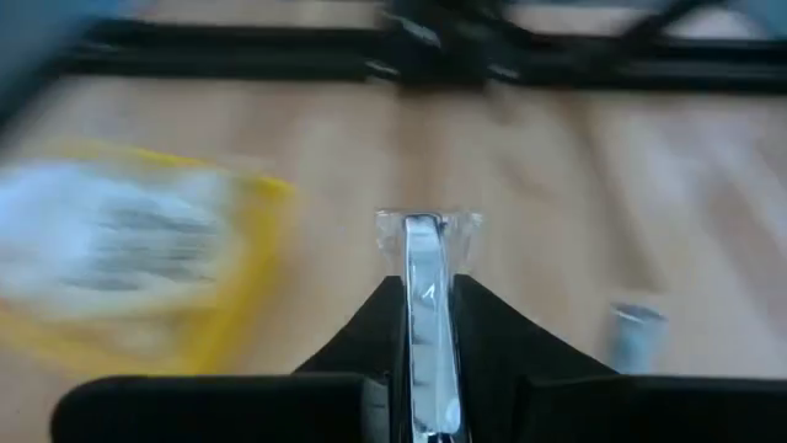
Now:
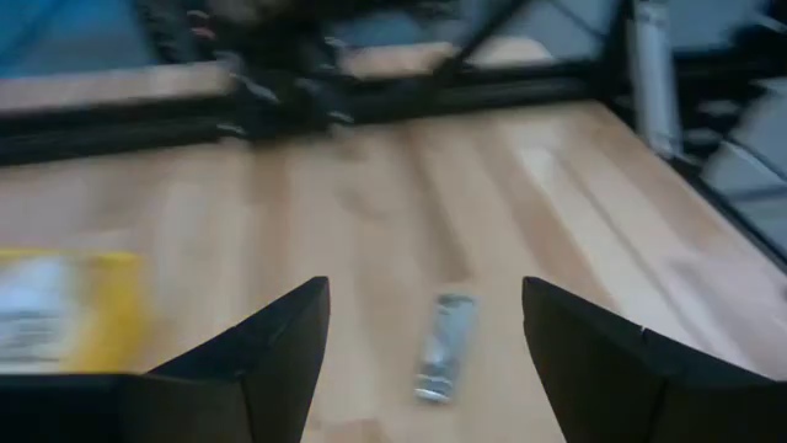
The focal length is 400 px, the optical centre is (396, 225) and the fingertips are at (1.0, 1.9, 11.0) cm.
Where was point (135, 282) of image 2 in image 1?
[284, 213]
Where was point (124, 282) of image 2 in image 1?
[277, 211]
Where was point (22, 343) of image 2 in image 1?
[177, 257]
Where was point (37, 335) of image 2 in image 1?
[191, 251]
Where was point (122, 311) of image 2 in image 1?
[271, 243]
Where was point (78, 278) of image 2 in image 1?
[232, 198]
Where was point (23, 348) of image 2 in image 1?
[177, 262]
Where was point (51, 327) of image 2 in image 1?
[204, 245]
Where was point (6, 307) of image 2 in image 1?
[167, 214]
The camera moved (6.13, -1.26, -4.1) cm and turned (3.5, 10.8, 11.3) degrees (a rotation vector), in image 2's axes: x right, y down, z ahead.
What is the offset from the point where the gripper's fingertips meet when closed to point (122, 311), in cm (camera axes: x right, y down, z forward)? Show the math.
Match in image 1: (271, 243)
Lens distortion: small
With the camera's turn undone = (271, 243) rotated by (-3.5, -10.8, -11.3) degrees = (190, 304)
Parallax in x = 190 - 122 = 68 px
Pixels from centre = 190 - 396 = -206 px
Depth = (focal length * move right - pixels from centre * move ahead) / parallax = (400 * 6.13 - (-206) * (-4.1)) / 68 = (2452 - 844.6) / 68 = 1607.4 / 68 = 23.6 cm
Right of the camera ≈ -16.5 cm
Down from the camera ≈ 5.2 cm
From the fingertips = (right, down, depth) - fingertips = (-16.5, 5.2, 23.6) - (1.0, 1.9, 11.0) = (-17.5, 3.3, 12.6) cm
Would the fingertips close on that exact spot? no
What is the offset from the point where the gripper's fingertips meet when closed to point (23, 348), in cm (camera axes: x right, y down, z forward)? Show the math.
Match in image 1: (177, 262)
Lens distortion: small
With the camera's turn undone = (177, 262) rotated by (-3.5, -10.8, -11.3) degrees = (80, 350)
Parallax in x = 80 - 23 = 57 px
Pixels from centre = 80 - 396 = -316 px
Depth = (focal length * move right - pixels from centre * move ahead) / parallax = (400 * 6.13 - (-316) * (-4.1)) / 57 = (2452 - 1295.6) / 57 = 1156.4 / 57 = 20.3 cm
Right of the camera ≈ -19.2 cm
Down from the camera ≈ 6.3 cm
From the fingertips = (right, down, depth) - fingertips = (-19.2, 6.3, 20.3) - (1.0, 1.9, 11.0) = (-20.2, 4.4, 9.3) cm
Would the fingertips close on that exact spot? no
